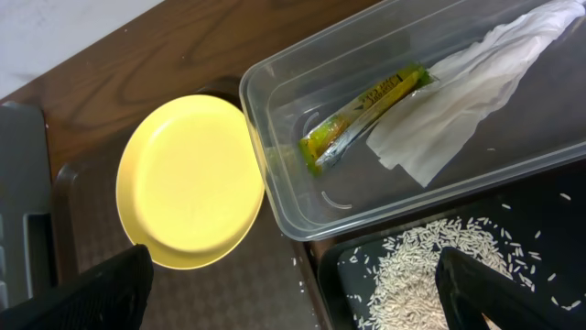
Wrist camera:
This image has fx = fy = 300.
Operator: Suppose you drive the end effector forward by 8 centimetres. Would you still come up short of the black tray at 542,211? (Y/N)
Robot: Y
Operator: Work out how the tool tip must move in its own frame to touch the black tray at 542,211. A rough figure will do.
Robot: right: 20 centimetres / down: 6 centimetres / forward: 13 centimetres
